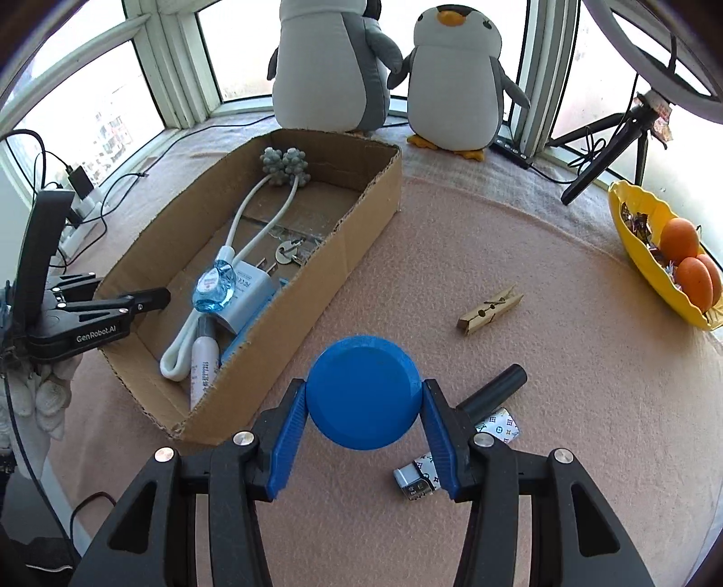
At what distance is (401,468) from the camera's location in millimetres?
145

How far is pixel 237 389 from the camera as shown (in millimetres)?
132

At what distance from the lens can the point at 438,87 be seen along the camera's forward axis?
0.775 ft

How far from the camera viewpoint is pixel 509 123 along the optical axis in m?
0.314

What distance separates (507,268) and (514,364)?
91 millimetres

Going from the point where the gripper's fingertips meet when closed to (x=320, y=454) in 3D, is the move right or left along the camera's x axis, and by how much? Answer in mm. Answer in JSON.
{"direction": "left", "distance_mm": 27}

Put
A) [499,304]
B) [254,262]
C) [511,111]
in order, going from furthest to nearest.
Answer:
[511,111] → [254,262] → [499,304]

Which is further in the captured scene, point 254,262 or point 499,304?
point 254,262

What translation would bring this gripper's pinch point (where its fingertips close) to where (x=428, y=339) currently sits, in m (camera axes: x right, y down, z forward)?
(0.044, -0.019, 0.061)

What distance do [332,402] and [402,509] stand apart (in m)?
0.094

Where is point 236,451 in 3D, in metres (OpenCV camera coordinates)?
(-0.037, 0.040, 0.069)

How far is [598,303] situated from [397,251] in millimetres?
200

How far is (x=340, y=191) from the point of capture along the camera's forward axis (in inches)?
10.36

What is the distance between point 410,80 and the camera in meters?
0.254

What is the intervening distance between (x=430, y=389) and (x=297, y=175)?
24.1cm

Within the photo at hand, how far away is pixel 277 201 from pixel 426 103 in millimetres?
215

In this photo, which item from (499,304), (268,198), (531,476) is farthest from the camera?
(268,198)

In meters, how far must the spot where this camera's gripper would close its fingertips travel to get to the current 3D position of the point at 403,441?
0.057

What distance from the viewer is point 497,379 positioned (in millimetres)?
161

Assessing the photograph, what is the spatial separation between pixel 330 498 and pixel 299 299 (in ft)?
0.401

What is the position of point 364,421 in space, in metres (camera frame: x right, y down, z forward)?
(0.001, 0.043, 0.108)

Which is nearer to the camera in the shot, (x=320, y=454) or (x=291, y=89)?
(x=320, y=454)

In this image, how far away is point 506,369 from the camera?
16.6cm

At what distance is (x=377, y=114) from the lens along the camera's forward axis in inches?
11.98

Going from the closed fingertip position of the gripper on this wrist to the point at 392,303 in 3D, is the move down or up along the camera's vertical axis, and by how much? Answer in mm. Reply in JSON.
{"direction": "up", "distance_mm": 45}

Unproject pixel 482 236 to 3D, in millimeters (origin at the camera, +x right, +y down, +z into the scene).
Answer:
(109, -71, 233)

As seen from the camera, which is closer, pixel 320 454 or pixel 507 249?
pixel 320 454
